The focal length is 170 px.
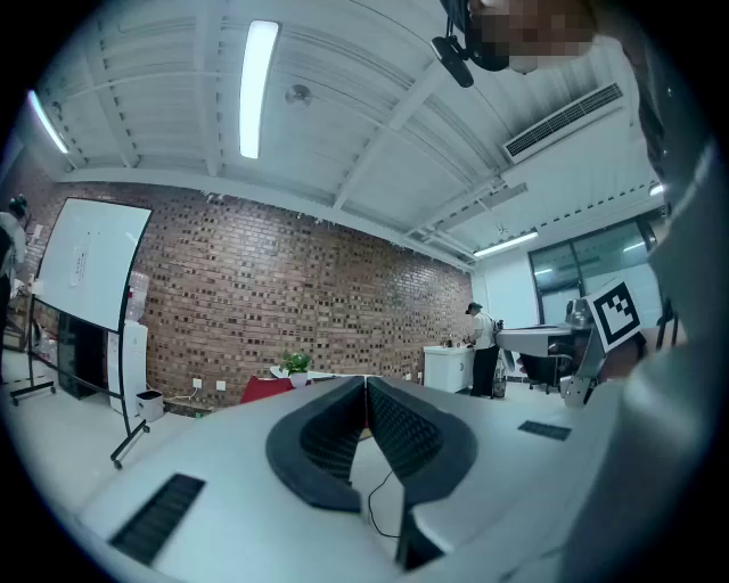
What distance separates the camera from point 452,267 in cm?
389.4

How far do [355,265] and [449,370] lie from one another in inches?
85.97

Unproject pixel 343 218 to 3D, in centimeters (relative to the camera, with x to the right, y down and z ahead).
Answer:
(-31.7, -109.2, 256.7)

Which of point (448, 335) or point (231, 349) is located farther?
point (448, 335)

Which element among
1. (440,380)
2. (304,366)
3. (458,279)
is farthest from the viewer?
(458,279)

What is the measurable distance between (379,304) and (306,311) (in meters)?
1.079

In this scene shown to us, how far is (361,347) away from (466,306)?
302.7 cm

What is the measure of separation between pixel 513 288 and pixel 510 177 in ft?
9.727

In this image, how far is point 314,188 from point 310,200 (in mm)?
257

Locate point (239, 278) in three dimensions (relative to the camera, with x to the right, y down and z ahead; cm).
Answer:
(-139.4, -10.9, 170.2)

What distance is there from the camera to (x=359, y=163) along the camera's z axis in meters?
1.830

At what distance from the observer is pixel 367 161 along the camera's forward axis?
1749 millimetres

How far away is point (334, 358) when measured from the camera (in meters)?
2.069

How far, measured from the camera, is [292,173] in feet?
6.824

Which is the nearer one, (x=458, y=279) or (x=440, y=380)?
(x=440, y=380)

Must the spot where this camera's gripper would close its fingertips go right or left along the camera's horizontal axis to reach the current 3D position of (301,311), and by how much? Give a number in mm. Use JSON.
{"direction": "left", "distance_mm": 754}

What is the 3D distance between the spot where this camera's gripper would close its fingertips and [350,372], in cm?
229.5

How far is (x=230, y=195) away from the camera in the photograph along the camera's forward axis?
176.2 centimetres

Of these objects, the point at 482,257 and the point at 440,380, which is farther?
the point at 482,257

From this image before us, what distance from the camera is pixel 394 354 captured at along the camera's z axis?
2.529 metres

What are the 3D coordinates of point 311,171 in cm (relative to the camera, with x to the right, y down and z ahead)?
(-72.2, -161.7, 207.1)

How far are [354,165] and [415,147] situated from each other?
82.7cm

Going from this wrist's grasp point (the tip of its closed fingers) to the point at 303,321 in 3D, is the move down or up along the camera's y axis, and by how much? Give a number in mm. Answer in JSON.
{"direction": "down", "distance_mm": 347}

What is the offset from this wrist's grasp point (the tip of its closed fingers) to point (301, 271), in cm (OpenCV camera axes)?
(-78.7, -26.0, 197.0)

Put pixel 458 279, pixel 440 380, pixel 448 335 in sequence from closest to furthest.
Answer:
pixel 440 380
pixel 448 335
pixel 458 279

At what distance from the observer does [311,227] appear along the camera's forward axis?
2.276 meters

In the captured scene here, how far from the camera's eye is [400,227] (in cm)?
334.3
